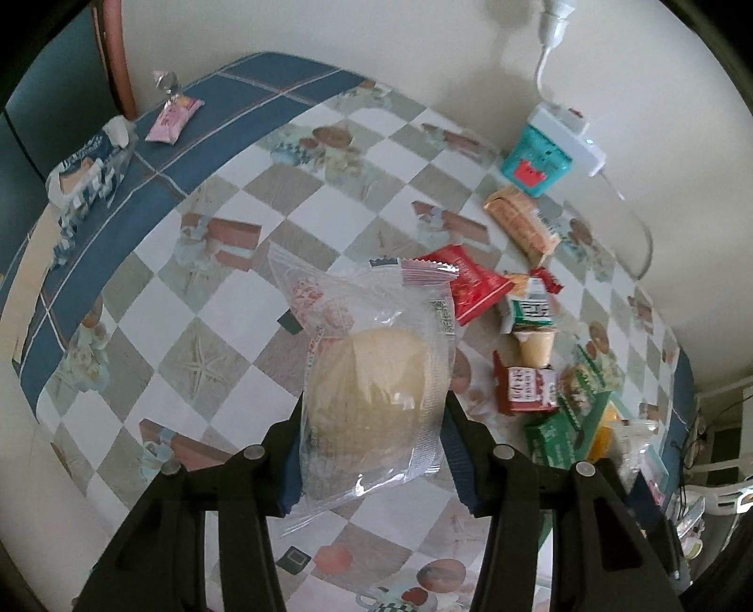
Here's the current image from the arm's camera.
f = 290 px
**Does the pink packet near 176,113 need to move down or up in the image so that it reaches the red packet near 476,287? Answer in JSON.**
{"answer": "down"}

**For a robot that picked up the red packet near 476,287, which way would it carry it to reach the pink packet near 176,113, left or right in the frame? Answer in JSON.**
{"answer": "left"}

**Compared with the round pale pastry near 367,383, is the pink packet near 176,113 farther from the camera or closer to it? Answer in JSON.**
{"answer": "farther"}

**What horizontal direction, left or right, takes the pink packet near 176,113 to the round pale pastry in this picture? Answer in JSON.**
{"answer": "right"}

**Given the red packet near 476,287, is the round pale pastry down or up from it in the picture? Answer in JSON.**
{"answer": "down"}

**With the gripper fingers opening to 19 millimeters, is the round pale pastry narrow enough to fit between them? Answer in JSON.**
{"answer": false}

